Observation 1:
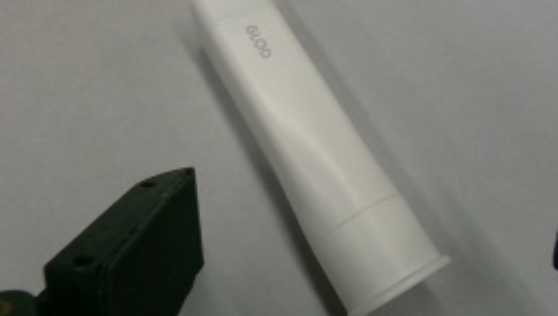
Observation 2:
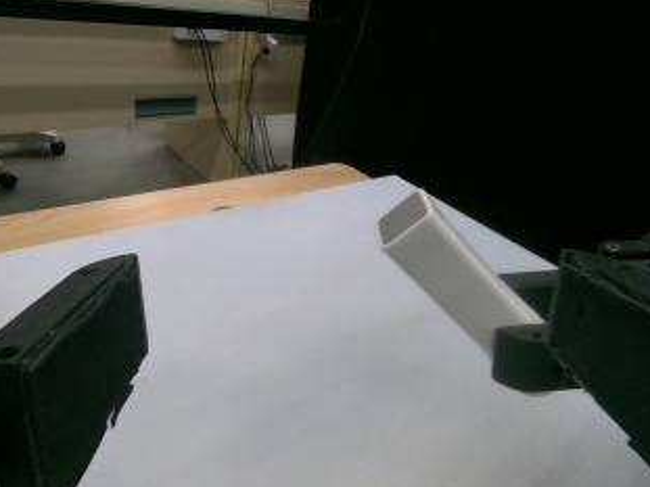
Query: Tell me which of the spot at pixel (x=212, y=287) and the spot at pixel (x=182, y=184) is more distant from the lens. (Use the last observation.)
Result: Probably the spot at pixel (x=182, y=184).
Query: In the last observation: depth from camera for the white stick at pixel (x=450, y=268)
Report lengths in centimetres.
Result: 14.8 cm or so.
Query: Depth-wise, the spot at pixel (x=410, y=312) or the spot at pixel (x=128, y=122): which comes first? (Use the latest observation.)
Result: I'd say the spot at pixel (x=410, y=312).
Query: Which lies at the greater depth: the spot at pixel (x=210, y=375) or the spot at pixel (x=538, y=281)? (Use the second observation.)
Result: It's the spot at pixel (x=210, y=375).
